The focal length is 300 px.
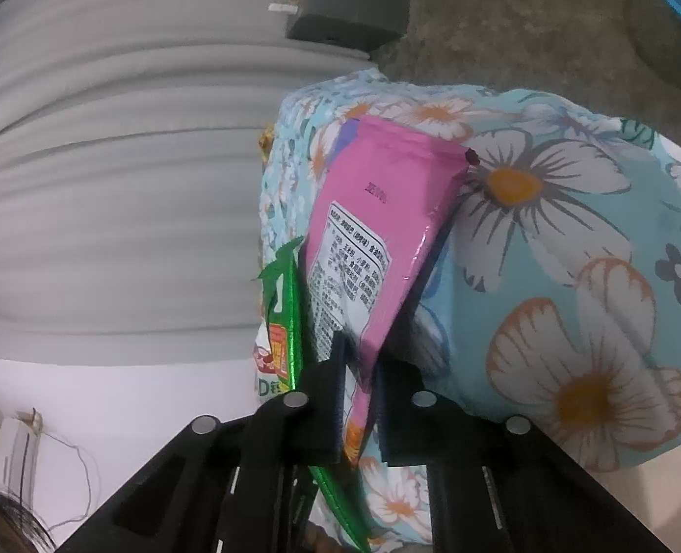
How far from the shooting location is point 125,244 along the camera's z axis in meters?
1.15

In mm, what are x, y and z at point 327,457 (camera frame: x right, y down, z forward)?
(-4, 45, 66)

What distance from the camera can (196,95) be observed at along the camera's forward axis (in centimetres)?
94.5

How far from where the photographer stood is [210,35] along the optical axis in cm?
89.1

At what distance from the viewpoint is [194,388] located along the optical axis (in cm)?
133.9

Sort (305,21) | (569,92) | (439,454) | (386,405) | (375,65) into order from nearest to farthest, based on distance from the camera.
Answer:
1. (439,454)
2. (386,405)
3. (569,92)
4. (305,21)
5. (375,65)

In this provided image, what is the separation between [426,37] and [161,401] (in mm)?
1951

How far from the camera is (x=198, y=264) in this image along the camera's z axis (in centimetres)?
135.0

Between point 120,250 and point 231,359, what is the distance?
0.76 m

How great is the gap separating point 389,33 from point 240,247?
114.6 centimetres

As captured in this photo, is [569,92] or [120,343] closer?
[569,92]

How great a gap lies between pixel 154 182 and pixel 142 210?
14.0 cm

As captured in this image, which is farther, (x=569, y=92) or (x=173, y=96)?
(x=173, y=96)

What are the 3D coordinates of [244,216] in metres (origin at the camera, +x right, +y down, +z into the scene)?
(-0.441, -0.271, 1.319)

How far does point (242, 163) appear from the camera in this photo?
1195 millimetres

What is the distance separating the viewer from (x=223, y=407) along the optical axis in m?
1.42

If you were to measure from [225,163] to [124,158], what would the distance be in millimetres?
470

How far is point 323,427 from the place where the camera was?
0.07 metres

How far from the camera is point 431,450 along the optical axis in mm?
62

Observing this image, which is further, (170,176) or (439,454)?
(170,176)

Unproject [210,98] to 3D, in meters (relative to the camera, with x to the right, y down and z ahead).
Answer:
(-0.529, -0.696, 0.974)

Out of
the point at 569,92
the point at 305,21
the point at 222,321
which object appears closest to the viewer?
the point at 569,92

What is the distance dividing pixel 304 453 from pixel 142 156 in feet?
4.49
